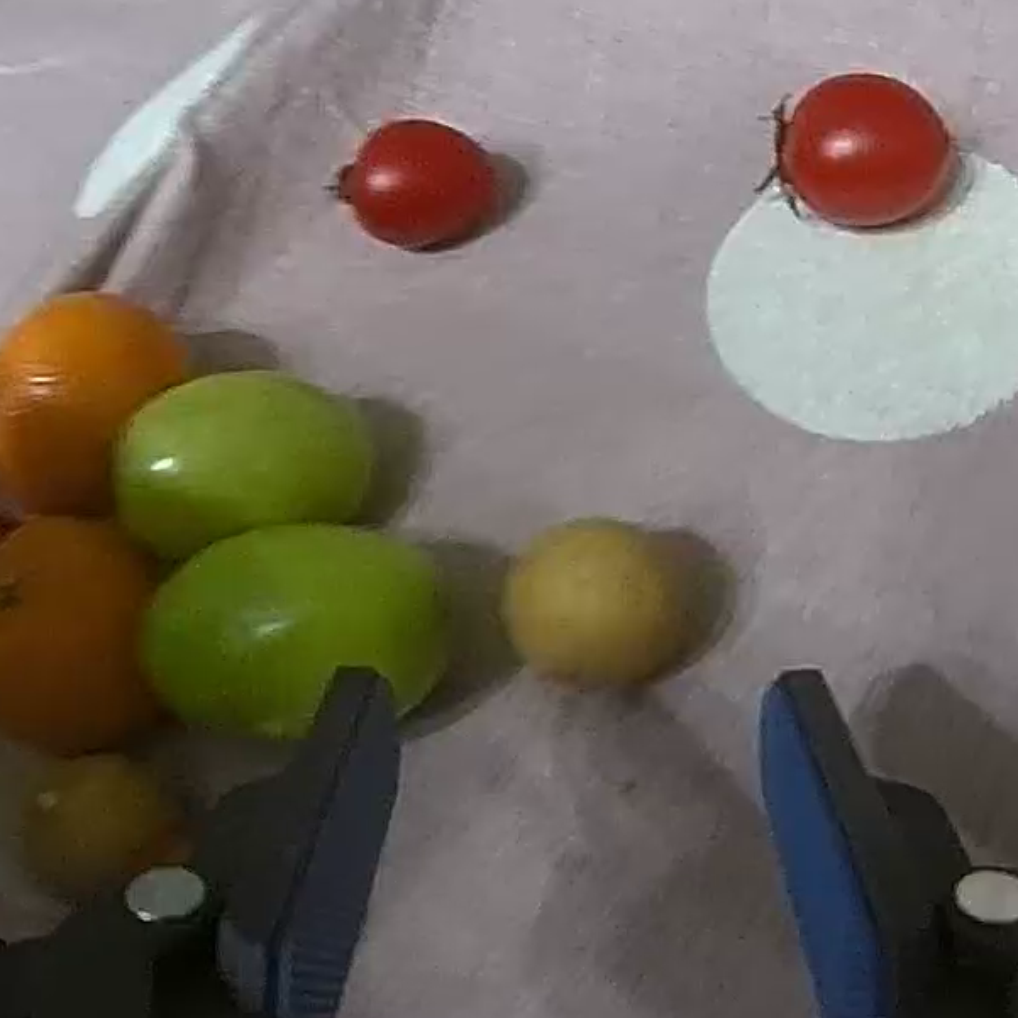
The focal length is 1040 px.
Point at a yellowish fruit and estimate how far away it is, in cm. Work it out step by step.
Location: (598, 602)
Edges: (503, 602), (686, 602)
Apparent size = 686 − 503 = 183 px
Physical size ≈ 2.7 cm
Depth = focal length × physical size / apparent size = 1040 × 2.7 / 183 = 15.3 cm
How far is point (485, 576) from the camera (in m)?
0.176
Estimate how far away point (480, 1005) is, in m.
0.135
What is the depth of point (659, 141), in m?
0.222
